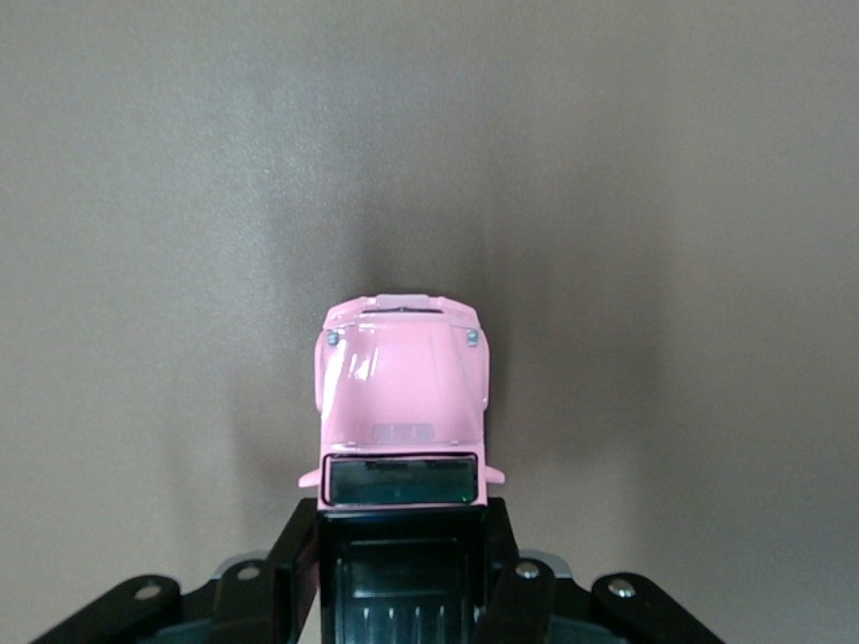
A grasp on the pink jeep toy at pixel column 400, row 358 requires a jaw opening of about 5 cm.
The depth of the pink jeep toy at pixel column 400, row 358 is 14 cm.
